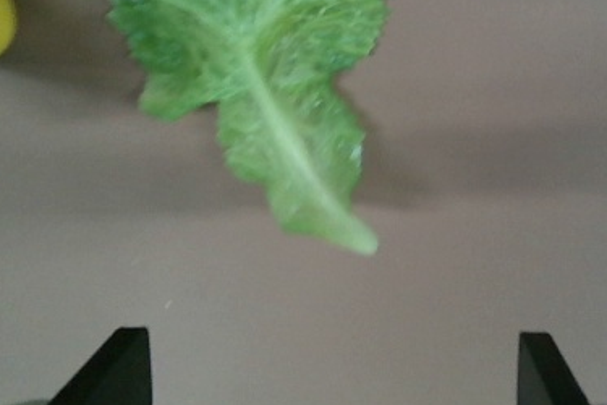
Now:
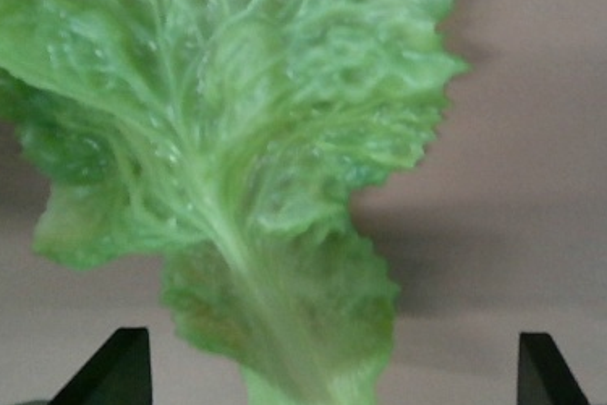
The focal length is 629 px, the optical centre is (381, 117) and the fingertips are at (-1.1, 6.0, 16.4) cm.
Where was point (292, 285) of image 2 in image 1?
[296, 123]
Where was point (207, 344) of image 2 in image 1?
[245, 167]
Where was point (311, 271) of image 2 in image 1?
[308, 120]
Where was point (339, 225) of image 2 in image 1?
[325, 92]
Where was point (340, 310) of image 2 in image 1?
[326, 142]
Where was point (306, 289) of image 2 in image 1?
[305, 129]
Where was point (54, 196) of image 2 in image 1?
[149, 81]
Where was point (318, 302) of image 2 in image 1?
[312, 136]
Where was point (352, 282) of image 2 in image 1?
[332, 127]
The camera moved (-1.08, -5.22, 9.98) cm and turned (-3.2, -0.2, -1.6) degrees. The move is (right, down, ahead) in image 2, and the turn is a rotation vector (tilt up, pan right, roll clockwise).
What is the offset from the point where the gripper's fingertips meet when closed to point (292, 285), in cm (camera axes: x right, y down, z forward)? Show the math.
Same point in image 1: (296, 123)
Lens distortion: small
Corrected for the turn = (296, 123) rotated by (3.2, 0.2, 1.6) degrees = (298, 86)
Disparity in y = 86 - 285 = -199 px
Pixels from centre = 86 - 117 = -31 px
Depth = (focal length * move down - pixels from centre * move ahead) / disparity = (629 * (-5.22) - (-31) * 9.98) / (-199) = (-3283.38 - (-309.38)) / (-199) = -2974 / (-199) = 14.9 cm
Right of the camera = (x - centre x) * depth / focal length = (292 - 381) * 14.9 / 629 = -2.1 cm
Down from the camera = (y - centre y) * depth / focal length = (285 - 117) * 14.9 / 629 = 4.0 cm
Offset = (right, down, depth) - fingertips = (-2.1, 4.0, 14.9) - (-1.1, 6.0, 16.4) = (-1.0, -2.0, -1.5) cm
Would the fingertips close on that exact spot? no
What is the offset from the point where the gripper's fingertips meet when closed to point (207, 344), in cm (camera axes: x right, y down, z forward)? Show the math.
Same point in image 1: (245, 167)
Lens distortion: small
Corrected for the turn = (245, 167) rotated by (3.2, 0.2, 1.6) degrees = (247, 128)
Disparity in y = 128 - 344 = -216 px
Pixels from centre = 128 - 117 = 11 px
Depth = (focal length * move down - pixels from centre * move ahead) / disparity = (629 * (-5.22) - 11 * 9.98) / (-216) = (-3283.38 - 109.78) / (-216) = -3393.16 / (-216) = 15.7 cm
Right of the camera = (x - centre x) * depth / focal length = (207 - 381) * 15.7 / 629 = -4.3 cm
Down from the camera = (y - centre y) * depth / focal length = (344 - 117) * 15.7 / 629 = 5.7 cm
Offset = (right, down, depth) - fingertips = (-4.3, 5.7, 15.7) - (-1.1, 6.0, 16.4) = (-3.2, -0.3, -0.7) cm
Would the fingertips close on that exact spot? maybe
